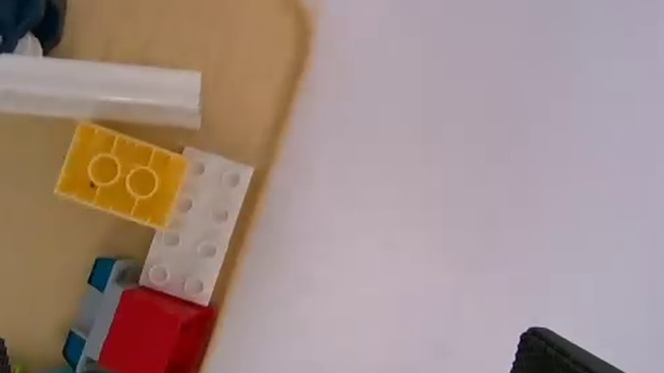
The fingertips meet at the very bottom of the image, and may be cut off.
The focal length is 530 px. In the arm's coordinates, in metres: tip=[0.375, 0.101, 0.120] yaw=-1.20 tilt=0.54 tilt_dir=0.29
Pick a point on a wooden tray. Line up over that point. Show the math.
Wooden tray: pixel (238, 32)
Where the gripper would land: (247, 272)
Error right in the picture ≈ -0.004 m
Error up in the picture ≈ 0.111 m
Picture right, in the arm's axes = (cos(yaw), sin(yaw)) = (cos(-1.20), sin(-1.20)) = (0.362, -0.932)
Picture up, in the arm's axes = (-sin(yaw), cos(yaw)) = (0.932, 0.362)
Move = error right × picture right + error up × picture up = -0.004 × (0.362, -0.932) + 0.111 × (0.932, 0.362) = (0.102, 0.044) m
Target = tip + move = (0.375, 0.101) + (0.102, 0.044) = (0.477, 0.145) m
Length of the move = √(0.102² + 0.044²) = 0.111 m
Lined up already (within 0.02 m)? 0.111 ≥ 0.02, so no
